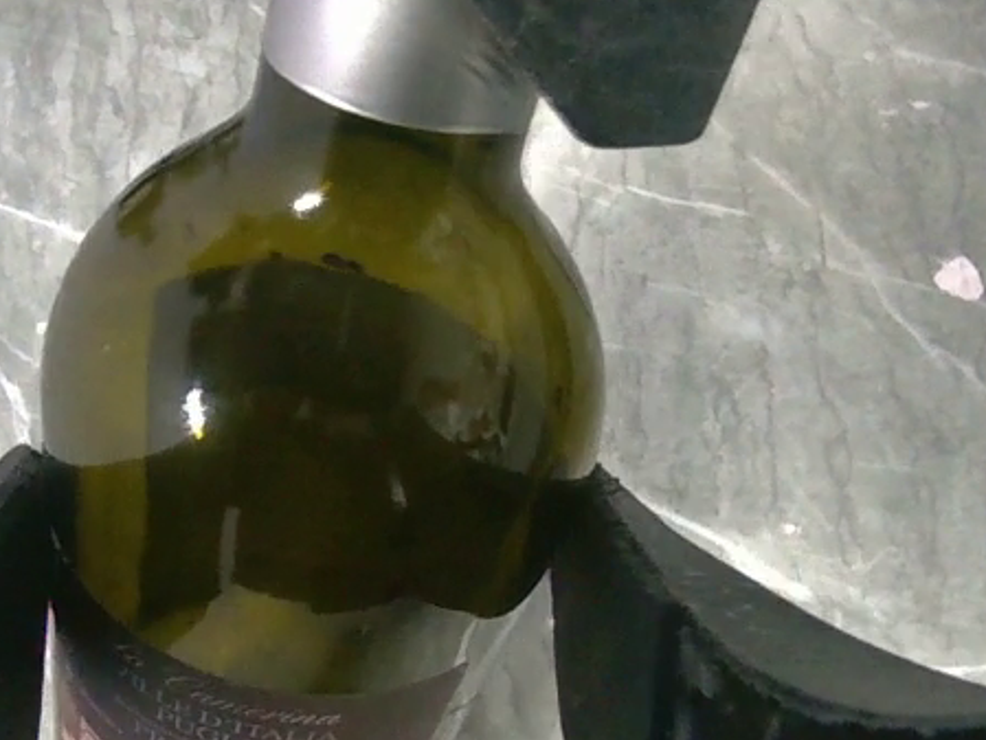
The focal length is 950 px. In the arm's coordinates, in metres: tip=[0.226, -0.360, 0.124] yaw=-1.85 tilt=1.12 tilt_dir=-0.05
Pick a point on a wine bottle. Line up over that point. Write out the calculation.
Wine bottle: pixel (321, 356)
Spot straight below the gripper: (323, 474)
Offset right in the picture ≈ 0.024 m
Offset up in the picture ≈ 0.009 m
Picture right, in the arm's axes = (cos(yaw), sin(yaw)) = (cos(-1.85), sin(-1.85)) = (-0.276, -0.961)
Picture up, in the arm's axes = (-sin(yaw), cos(yaw)) = (0.961, -0.276)
Move = offset right * picture right + offset up * picture up = 0.024 * (-0.276, -0.961) + 0.009 * (0.961, -0.276) = (0.002, -0.026) m
Goal = tip + move = (0.226, -0.360) + (0.002, -0.026) = (0.228, -0.386) m
Distance to move = sqrt(0.002^2 + (-0.026)^2) = 0.026 m
Already lined up (within 0.02 m)? 0.026 >= 0.02, so no
